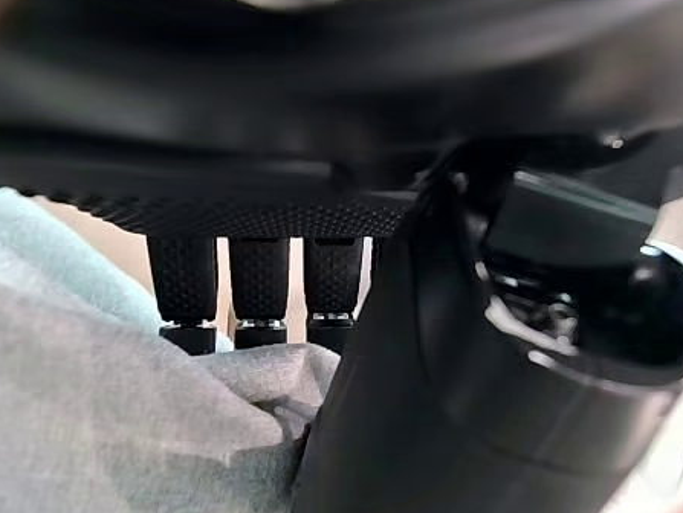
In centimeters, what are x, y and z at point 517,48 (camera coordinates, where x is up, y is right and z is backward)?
(2.2, 1.9, -5.3)

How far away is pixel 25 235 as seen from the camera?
118 millimetres

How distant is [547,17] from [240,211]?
5.3cm

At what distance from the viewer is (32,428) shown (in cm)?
8.8

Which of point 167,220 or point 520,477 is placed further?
point 167,220

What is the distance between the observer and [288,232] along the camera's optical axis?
9.5 cm

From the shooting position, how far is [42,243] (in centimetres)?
12.0

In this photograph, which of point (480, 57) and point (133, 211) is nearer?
point (480, 57)

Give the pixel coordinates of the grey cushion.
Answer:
[26,484]

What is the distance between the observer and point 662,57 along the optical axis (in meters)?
0.056

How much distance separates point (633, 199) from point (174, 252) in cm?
9.8

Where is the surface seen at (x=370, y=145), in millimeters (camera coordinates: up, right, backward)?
(14, 4, -61)

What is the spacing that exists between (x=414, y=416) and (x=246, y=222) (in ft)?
0.155

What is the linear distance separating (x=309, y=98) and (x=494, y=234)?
0.100 feet

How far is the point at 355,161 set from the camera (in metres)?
0.063

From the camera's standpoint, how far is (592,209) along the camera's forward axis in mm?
64

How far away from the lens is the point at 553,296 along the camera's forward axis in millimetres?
64
